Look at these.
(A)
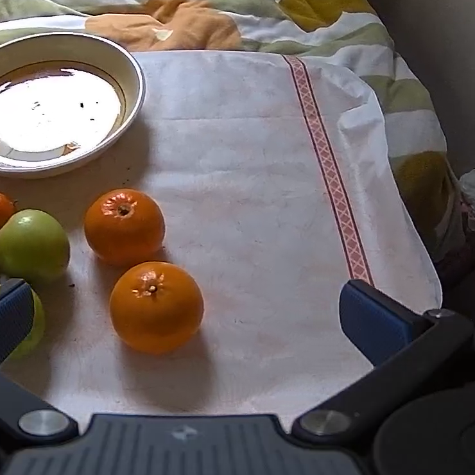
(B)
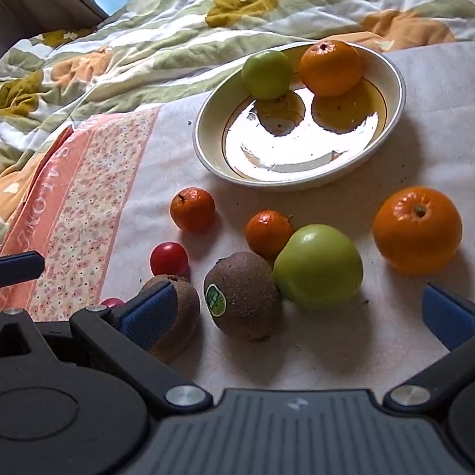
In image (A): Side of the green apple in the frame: left.
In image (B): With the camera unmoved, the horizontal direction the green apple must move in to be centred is left.
